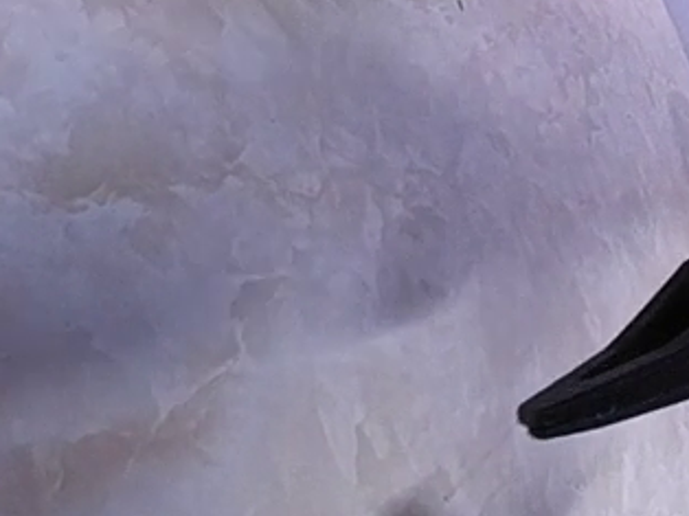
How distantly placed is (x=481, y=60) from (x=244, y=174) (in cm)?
14.5

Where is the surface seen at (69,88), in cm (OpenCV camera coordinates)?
(-5.4, -3.4, 14.4)

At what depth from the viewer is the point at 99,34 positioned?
0.153m

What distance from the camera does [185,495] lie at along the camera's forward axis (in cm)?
13.7

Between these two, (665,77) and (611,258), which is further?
(665,77)

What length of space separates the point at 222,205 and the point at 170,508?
65mm

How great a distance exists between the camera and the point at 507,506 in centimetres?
21.3

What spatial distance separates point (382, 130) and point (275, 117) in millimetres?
43

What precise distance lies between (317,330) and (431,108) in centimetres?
9.9

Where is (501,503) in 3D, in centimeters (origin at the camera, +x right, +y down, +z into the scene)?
(4.6, 6.9, 21.1)

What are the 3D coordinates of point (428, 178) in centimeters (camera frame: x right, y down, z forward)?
(2.5, -2.3, 23.0)

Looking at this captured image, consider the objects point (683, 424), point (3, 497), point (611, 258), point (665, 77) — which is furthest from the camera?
point (665, 77)

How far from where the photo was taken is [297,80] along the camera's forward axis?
0.197m

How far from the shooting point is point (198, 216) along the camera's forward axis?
15.9cm

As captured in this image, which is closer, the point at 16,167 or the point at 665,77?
the point at 16,167

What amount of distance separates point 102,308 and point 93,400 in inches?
0.68

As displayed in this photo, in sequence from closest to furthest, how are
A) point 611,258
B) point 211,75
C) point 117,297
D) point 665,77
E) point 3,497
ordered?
point 3,497 → point 117,297 → point 211,75 → point 611,258 → point 665,77

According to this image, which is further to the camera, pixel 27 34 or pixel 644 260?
pixel 644 260

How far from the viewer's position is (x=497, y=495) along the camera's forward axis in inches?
8.27

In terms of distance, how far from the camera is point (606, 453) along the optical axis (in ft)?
0.890

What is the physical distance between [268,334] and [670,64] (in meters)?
0.488

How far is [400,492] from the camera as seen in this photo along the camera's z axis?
181mm

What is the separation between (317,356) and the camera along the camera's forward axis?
6.82 inches
